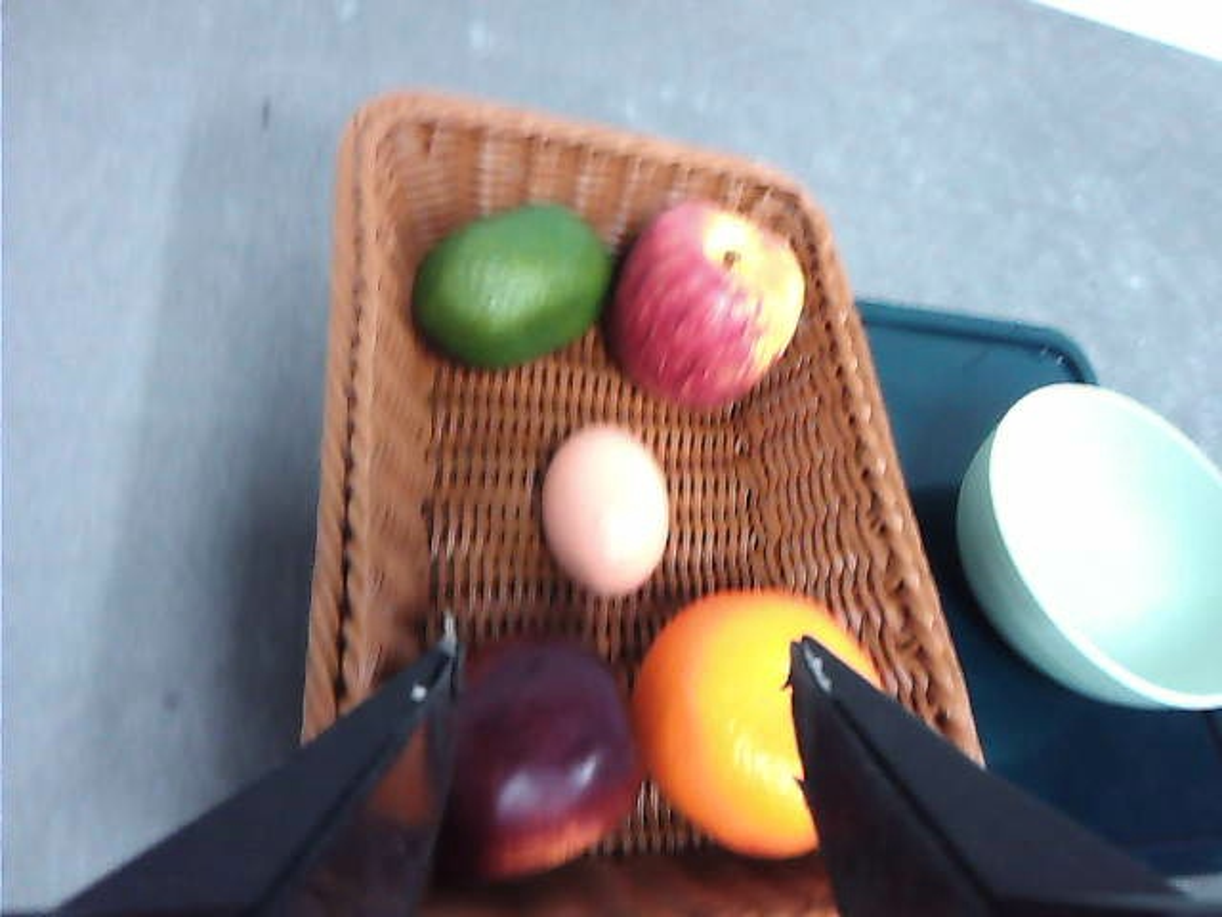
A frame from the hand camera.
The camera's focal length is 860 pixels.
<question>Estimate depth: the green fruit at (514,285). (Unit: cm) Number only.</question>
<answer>29.9</answer>
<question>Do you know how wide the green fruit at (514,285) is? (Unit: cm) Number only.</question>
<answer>5.2</answer>
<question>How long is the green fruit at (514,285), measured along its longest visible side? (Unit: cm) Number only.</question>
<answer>7.5</answer>
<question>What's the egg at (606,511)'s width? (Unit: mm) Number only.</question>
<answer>43</answer>
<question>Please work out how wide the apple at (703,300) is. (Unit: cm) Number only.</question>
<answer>7.1</answer>
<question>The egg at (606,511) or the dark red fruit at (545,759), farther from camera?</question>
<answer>egg</answer>
